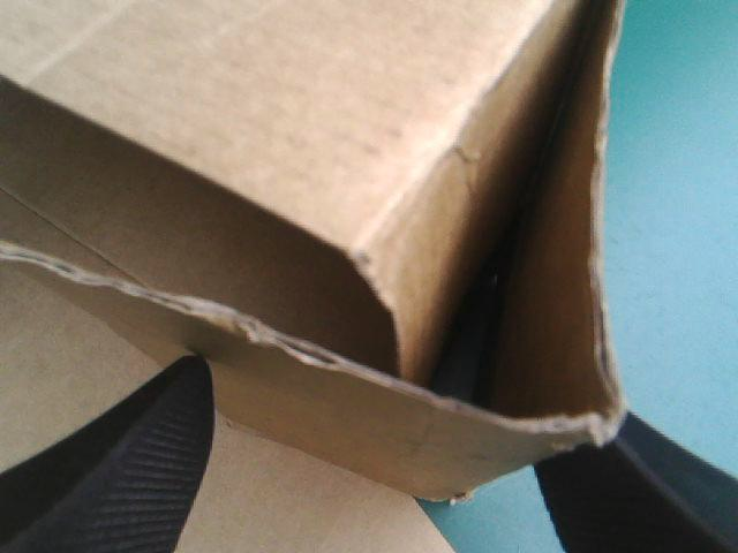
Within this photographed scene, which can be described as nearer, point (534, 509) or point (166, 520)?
point (166, 520)

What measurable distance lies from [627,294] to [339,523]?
16.2 centimetres

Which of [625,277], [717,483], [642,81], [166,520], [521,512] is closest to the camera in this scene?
[717,483]

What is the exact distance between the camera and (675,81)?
314mm

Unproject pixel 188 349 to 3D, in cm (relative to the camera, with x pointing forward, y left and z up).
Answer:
(12.8, 4.0, -2.2)

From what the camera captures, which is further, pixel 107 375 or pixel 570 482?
pixel 107 375

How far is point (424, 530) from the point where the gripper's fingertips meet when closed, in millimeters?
130

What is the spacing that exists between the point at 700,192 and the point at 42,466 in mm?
301

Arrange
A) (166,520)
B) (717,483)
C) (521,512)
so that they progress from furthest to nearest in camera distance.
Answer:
(521,512) → (166,520) → (717,483)

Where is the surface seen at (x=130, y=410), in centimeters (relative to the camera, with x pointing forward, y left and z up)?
(9.3, 3.9, -2.6)

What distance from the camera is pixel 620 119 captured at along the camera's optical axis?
0.305 metres

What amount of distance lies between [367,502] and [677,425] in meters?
0.133

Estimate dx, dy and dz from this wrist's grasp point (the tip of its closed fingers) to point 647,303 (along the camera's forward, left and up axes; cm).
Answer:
(14.1, -12.7, 0.8)

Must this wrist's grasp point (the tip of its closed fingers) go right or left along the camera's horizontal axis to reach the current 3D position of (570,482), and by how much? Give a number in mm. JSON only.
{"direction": "right", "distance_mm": 35}

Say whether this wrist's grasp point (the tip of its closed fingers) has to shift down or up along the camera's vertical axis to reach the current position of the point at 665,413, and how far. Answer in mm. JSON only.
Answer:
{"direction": "down", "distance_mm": 37}

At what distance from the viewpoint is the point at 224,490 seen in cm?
23.1

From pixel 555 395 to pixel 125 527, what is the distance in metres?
0.076

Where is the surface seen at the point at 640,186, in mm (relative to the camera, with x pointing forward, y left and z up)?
(288, -137, 32)

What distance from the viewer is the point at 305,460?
234 mm

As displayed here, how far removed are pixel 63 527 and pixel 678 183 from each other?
0.986 feet

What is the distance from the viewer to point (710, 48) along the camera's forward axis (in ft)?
1.059

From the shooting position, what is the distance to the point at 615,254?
273 millimetres

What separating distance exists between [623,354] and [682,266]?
54mm

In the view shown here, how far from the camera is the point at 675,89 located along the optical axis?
312 millimetres

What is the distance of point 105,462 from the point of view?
0.257ft

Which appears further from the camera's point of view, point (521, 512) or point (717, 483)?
point (521, 512)

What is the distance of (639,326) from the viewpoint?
258mm
